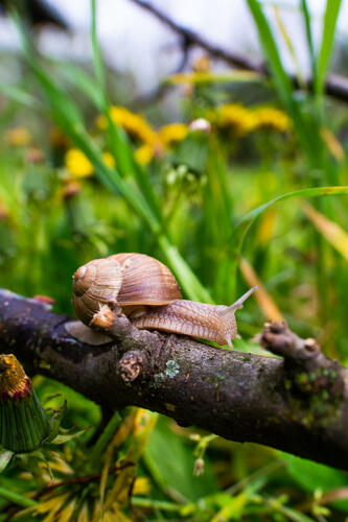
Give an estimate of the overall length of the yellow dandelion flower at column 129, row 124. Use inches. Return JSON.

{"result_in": 1.5}

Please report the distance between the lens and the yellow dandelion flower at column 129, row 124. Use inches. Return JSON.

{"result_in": 15.3}

